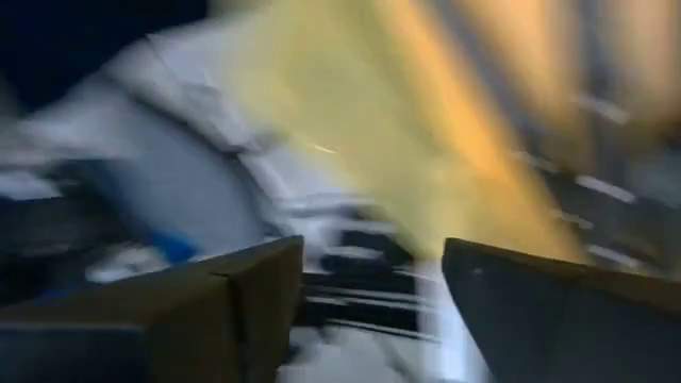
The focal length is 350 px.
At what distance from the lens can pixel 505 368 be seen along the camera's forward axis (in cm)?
7.6

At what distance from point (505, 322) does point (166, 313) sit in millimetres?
67

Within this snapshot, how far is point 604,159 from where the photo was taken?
15.4 centimetres

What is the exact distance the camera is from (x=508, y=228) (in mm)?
198

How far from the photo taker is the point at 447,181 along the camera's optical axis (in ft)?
0.658

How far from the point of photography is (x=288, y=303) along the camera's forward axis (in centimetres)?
8.8

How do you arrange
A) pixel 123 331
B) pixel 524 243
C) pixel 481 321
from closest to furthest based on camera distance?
pixel 123 331, pixel 481 321, pixel 524 243

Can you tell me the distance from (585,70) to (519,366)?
4.89 inches

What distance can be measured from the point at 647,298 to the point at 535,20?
12.4cm

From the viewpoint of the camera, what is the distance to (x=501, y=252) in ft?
0.267

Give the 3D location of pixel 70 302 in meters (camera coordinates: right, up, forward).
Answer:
(-0.037, -0.015, 0.046)

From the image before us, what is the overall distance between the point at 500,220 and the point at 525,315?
5.55 inches

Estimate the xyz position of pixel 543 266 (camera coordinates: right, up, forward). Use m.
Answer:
(0.039, -0.014, 0.066)

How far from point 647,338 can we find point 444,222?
168 millimetres

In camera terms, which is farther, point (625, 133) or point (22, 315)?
point (625, 133)

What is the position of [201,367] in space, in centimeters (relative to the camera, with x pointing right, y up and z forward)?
(-2.1, -2.6, 5.1)

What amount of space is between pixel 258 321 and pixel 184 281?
20 millimetres

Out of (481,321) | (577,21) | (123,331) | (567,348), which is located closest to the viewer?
(123,331)

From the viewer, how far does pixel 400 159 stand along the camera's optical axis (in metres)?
0.202

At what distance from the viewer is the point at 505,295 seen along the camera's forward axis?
0.244 ft

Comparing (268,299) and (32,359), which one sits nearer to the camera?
(32,359)

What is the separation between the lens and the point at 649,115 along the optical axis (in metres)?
0.136

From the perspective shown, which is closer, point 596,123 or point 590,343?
point 590,343
